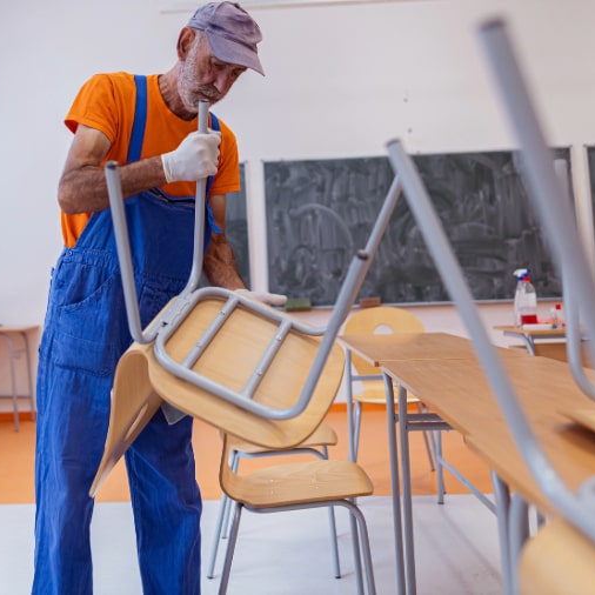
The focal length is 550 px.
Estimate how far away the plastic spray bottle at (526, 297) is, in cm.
307.9
